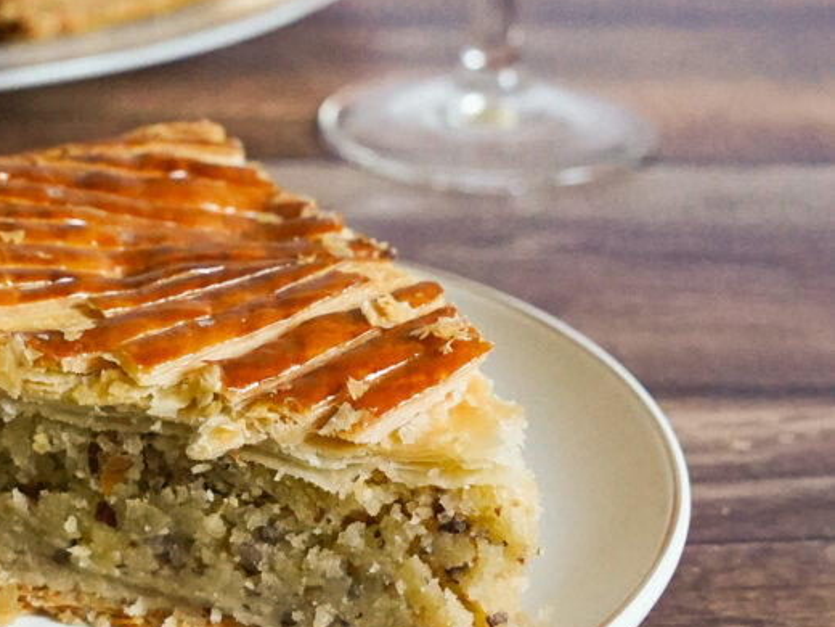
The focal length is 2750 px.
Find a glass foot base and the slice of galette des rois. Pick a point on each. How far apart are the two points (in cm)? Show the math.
Glass foot base: at (484, 135), depth ≈ 51.5 cm
Slice of galette des rois: at (105, 401), depth ≈ 36.2 cm
Difference across the image ≈ 7.6 cm
Depth difference = 51.5 - 36.2 = 15.3 cm
Distance = sqrt(difference across the image^2 + depth difference^2) = sqrt(7.6^2 + 15.3^2) = 17.1 cm
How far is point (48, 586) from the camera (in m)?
0.37
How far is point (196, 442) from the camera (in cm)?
35.9
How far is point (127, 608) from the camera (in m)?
0.37
